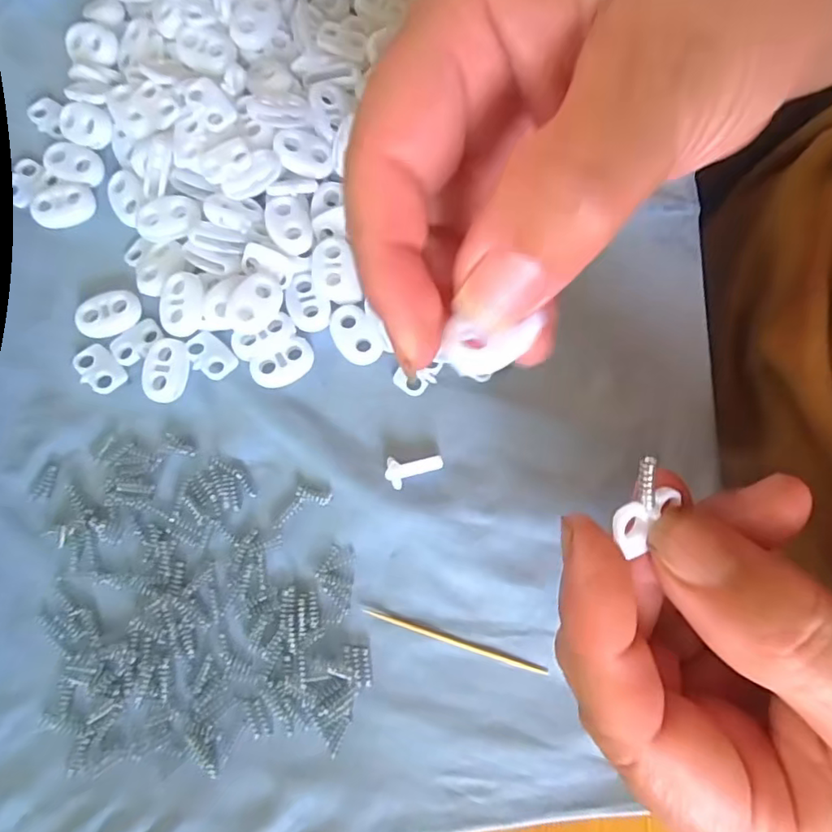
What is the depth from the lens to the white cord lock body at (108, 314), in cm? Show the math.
Edge pixels: (76, 327), (139, 301)
Real span across the view ≈ 2.4 cm
Span in the image = √((139 − 76)² + (327 − 301)²) = 68 px
Focal length ≈ 570 px
Distance = focal length × real span ÷ span in the image = 570 × 2.4 ÷ 68 = 20.1 cm
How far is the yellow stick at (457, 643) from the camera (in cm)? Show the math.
Edge pixels: (363, 609), (548, 673)
Real span across the view ≈ 6.2 cm
Span in the image = √((548 − 363)² + (673 − 609)²) = 196 px
Distance = focal length × real span ÷ span in the image = 570 × 6.2 ÷ 196 = 18.0 cm
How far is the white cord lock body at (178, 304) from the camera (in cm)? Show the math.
Edge pixels: (181, 272), (181, 338)
Real span across the view ≈ 2.3 cm
Span in the image = 338 − 272 = 66 px
Distance = focal length × real span ÷ span in the image = 570 × 2.3 ÷ 66 = 19.9 cm
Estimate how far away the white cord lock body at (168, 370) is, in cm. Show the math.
Edge pixels: (165, 337), (165, 403)
Real span across the view ≈ 2.3 cm
Span in the image = 403 − 337 = 66 px
Distance = focal length × real span ÷ span in the image = 570 × 2.3 ÷ 66 = 19.9 cm
